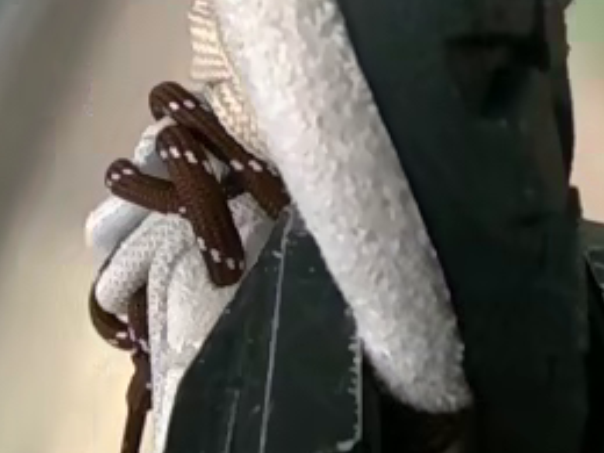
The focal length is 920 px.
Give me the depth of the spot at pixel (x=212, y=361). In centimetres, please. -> Measured from the camera, the spot at pixel (x=212, y=361) is 6.9 centimetres away.
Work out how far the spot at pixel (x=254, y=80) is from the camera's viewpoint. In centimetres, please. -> In this image, the depth of the spot at pixel (x=254, y=80) is roughly 6.6 centimetres.
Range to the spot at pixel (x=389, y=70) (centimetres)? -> The camera sees the spot at pixel (x=389, y=70) at a depth of 6.4 centimetres.
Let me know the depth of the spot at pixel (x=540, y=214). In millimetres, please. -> In camera coordinates, the spot at pixel (x=540, y=214) has a depth of 64 millimetres.
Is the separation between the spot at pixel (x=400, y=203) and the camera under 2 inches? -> no
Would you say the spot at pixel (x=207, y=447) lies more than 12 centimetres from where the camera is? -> no
